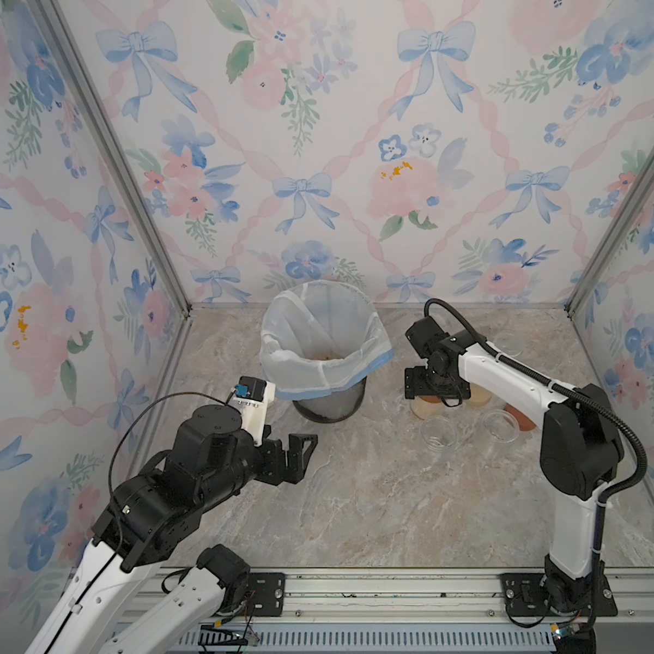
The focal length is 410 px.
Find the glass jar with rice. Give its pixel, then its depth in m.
(436, 431), 0.970 m
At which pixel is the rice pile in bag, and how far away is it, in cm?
(326, 354), 105.3 cm
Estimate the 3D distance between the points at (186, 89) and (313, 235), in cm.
41.2
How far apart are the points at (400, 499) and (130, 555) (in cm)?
58.3
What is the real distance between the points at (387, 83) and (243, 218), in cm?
46.2
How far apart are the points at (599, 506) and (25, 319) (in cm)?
90.7
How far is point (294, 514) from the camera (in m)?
0.85
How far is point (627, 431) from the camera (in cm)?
47.4
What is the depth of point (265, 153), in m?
0.93
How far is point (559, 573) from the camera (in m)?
0.66
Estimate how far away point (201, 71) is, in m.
0.80
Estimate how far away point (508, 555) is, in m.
0.81
